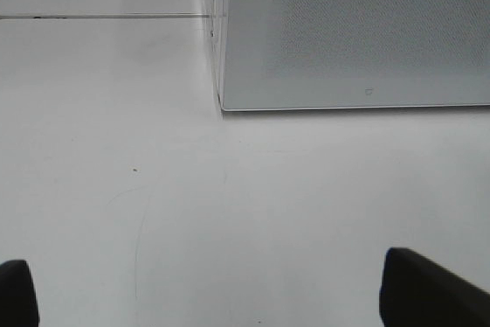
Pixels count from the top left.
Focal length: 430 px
Input: Please report the distance between the fingertips and the microwave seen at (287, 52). [m]
Output: ~0.399 m.
